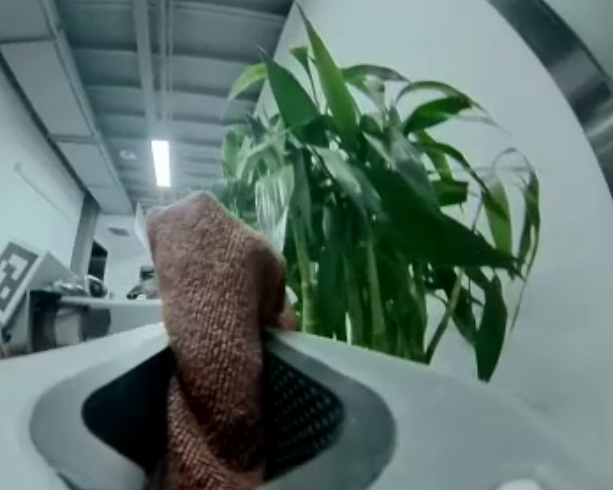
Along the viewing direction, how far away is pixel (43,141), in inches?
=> 78.4 in
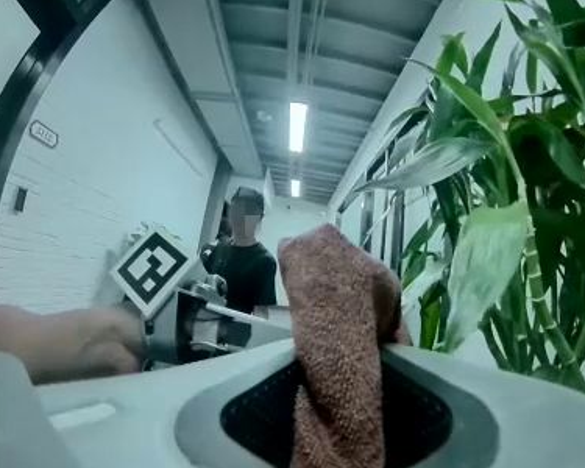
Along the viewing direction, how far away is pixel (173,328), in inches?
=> 7.1 in
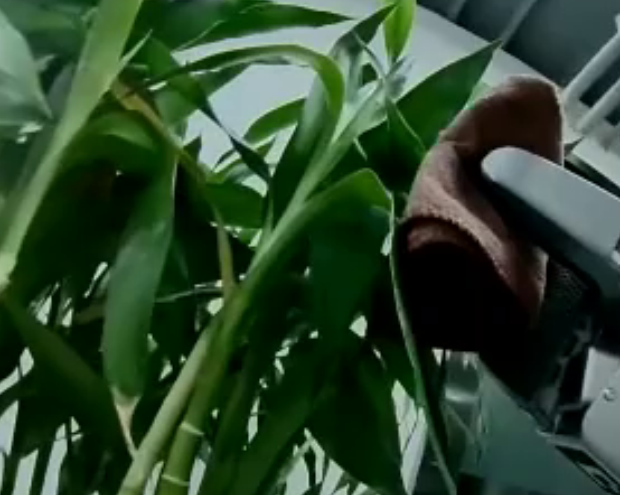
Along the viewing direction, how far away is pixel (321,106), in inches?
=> 8.5 in
